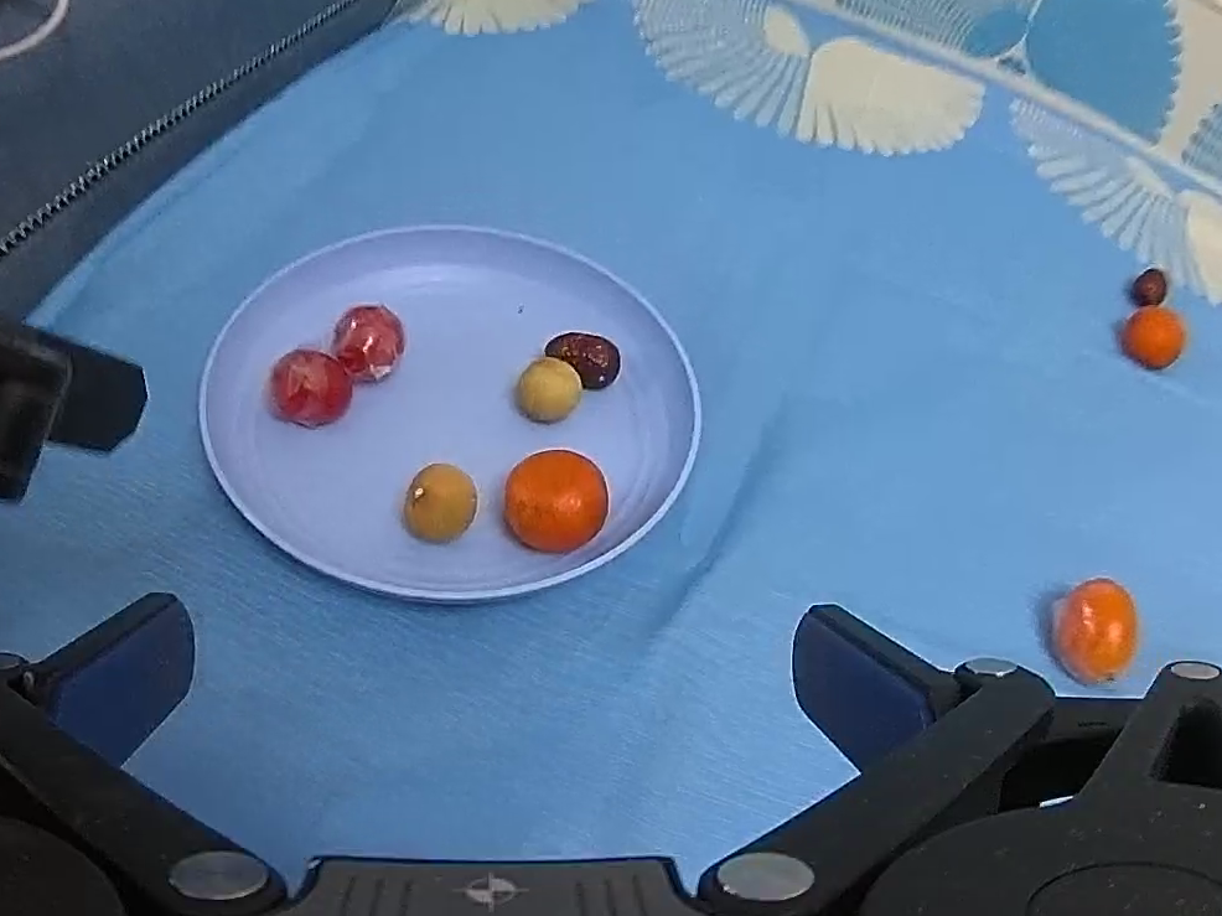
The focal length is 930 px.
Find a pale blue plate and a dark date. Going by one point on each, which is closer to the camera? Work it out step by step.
Pale blue plate: at (255, 477), depth ≈ 34.7 cm
Dark date: at (584, 356), depth ≈ 38.3 cm
Depths: 34.7 < 38.3
Answer: pale blue plate
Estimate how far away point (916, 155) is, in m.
0.541
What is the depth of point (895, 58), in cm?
60.4
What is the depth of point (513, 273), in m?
0.424
